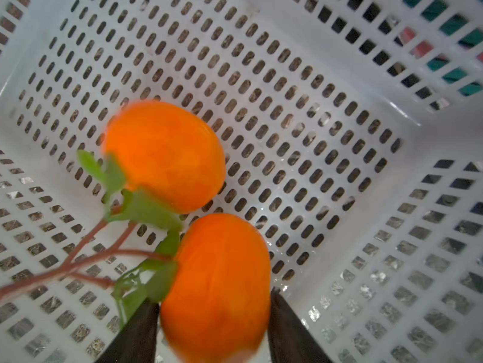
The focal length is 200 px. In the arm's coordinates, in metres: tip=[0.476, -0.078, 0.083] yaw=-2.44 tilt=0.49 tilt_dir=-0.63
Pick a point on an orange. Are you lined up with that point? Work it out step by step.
Orange: pixel (217, 303)
Going straight down, the gripper lands at: (212, 302)
Gap right in the picture: about 0.004 m
Gap up in the picture: about 0.010 m
Picture right, in the arm's axes = (cos(yaw), sin(yaw)) = (cos(-2.44), sin(-2.44)) = (-0.764, -0.645)
Picture up, in the arm's axes = (-sin(yaw), cos(yaw)) = (0.645, -0.764)
Move = gap right * picture right + gap up * picture up = 0.004 * (-0.764, -0.645) + 0.010 * (0.645, -0.764) = (0.003, -0.010) m
Goal = tip + move = (0.476, -0.078) + (0.003, -0.010) = (0.479, -0.088) m
Distance to move = sqrt(0.003^2 + (-0.010)^2) = 0.010 m
Lined up (within 0.02 m)? 0.010 < 0.02, so yes
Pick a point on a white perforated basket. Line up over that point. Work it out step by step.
White perforated basket: pixel (360, 134)
Going straight down, the gripper lands at: (212, 302)
Gap right in the picture: about 0.097 m
Gap up in the picture: about 0.087 m
Picture right, in the arm's axes = (cos(yaw), sin(yaw)) = (cos(-2.44), sin(-2.44)) = (-0.764, -0.645)
Picture up, in the arm's axes = (-sin(yaw), cos(yaw)) = (0.645, -0.764)
Move = gap right * picture right + gap up * picture up = 0.097 * (-0.764, -0.645) + 0.087 * (0.645, -0.764) = (-0.018, -0.129) m
Goal = tip + move = (0.476, -0.078) + (-0.018, -0.129) = (0.458, -0.207) m
Distance to move = sqrt((-0.018)^2 + (-0.129)^2) = 0.130 m
Already lined up (within 0.02 m)? 0.130 >= 0.02, so no
